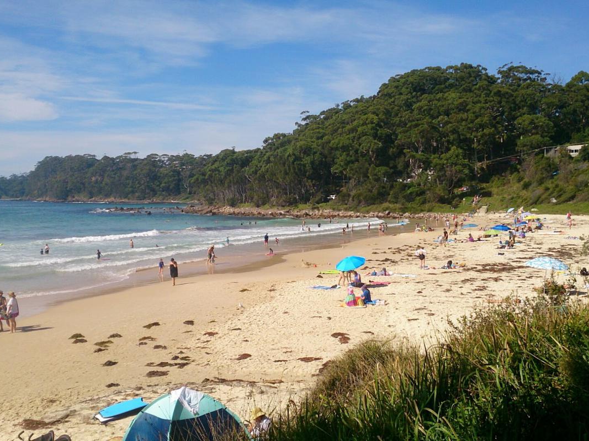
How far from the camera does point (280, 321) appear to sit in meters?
12.3

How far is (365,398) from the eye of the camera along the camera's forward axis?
341 cm

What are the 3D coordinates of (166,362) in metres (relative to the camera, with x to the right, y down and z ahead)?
(-2.63, 2.93, 9.46)

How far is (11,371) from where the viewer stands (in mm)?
9242

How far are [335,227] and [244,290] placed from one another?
3301 cm

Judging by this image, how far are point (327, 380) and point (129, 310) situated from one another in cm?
999

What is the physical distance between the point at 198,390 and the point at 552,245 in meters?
23.2

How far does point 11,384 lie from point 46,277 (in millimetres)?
13928

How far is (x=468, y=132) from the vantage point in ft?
216

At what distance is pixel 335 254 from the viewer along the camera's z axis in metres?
27.2

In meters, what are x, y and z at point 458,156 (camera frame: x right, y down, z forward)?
(22.11, -8.59, 62.16)

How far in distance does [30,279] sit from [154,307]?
31.1 feet

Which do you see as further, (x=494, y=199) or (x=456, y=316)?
(x=494, y=199)

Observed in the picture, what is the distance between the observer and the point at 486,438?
2.72m

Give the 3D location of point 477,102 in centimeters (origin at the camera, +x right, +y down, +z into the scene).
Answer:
(2800, -1808, 7043)

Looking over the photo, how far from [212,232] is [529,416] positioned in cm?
4497

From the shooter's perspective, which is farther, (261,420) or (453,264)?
(453,264)

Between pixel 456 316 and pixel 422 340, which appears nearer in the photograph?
pixel 422 340

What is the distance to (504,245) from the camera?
24.1 meters

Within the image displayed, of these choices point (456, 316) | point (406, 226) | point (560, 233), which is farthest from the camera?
point (406, 226)

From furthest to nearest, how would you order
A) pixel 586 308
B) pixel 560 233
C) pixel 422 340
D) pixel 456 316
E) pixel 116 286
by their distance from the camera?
pixel 560 233, pixel 116 286, pixel 456 316, pixel 422 340, pixel 586 308

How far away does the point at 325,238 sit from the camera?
37698 millimetres

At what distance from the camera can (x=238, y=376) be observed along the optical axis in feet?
27.8
